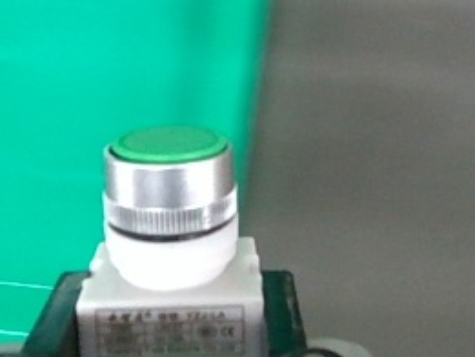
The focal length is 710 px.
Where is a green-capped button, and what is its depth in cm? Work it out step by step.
Pixel: (173, 144)
Edges: (113, 144), (228, 144)
Size in the image = 228 - 113 = 115 px
Actual size ≈ 2.4 cm
Distance = focal length * actual size / size in the image = 710 * 2.4 / 115 = 14.8 cm
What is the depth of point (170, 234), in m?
0.14
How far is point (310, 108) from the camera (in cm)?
37.8
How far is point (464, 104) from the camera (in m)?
0.38
